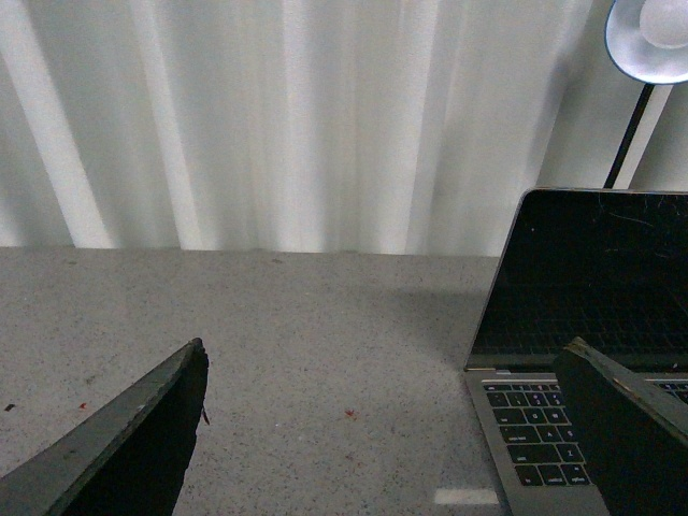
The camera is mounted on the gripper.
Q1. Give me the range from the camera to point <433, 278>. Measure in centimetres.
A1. 58.3cm

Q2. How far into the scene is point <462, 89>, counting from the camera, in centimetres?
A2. 52.4cm

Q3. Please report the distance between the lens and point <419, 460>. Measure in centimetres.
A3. 35.1cm

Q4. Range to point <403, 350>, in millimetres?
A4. 462mm

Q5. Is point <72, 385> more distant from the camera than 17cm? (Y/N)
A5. Y

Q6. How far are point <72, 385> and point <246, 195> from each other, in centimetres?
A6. 31.1cm

